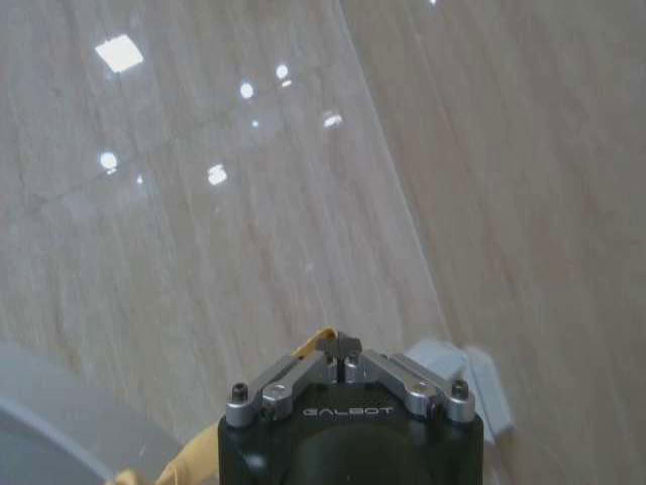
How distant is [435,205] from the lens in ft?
1.734

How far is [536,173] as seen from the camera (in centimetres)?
29.0

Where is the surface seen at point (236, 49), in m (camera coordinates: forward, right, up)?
(0.688, -0.186, 0.315)

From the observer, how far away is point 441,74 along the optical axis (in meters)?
0.397

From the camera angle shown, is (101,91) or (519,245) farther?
(101,91)

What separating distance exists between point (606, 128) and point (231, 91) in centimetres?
62.6

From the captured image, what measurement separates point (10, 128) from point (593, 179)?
949mm

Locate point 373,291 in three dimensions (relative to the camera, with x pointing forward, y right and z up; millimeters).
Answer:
(610, 92, -62)

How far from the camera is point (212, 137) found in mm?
664

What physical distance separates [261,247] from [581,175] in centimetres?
50.6

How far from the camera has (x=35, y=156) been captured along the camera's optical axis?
2.148ft

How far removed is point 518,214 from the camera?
33.0 cm

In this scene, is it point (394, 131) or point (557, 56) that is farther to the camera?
point (394, 131)

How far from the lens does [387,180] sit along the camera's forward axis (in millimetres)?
640

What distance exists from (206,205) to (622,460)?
650 millimetres

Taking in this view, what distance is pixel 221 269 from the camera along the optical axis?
63.2cm

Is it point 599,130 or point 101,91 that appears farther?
point 101,91
